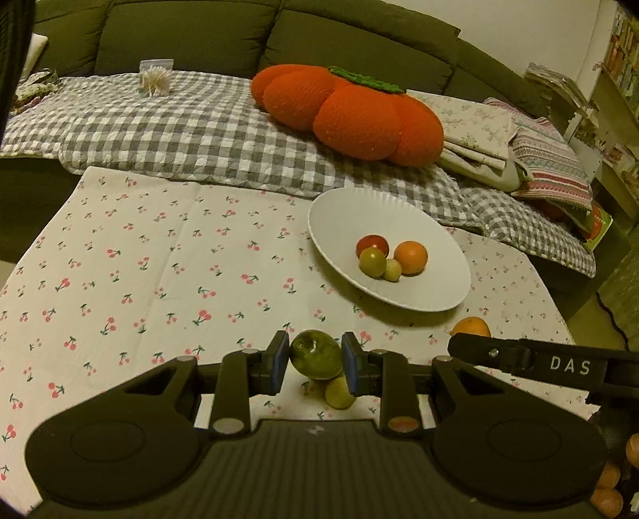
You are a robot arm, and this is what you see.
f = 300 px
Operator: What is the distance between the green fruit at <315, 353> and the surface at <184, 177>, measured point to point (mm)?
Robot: 329 millimeters
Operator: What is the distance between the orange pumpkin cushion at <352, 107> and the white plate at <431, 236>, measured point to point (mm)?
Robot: 213 millimeters
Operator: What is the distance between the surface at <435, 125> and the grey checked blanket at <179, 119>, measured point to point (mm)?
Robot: 412 millimeters
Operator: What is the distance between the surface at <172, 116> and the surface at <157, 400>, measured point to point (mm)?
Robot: 441 millimeters
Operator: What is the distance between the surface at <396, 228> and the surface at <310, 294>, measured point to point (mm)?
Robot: 178 millimeters
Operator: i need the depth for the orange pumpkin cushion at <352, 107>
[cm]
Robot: 37.4 centimeters
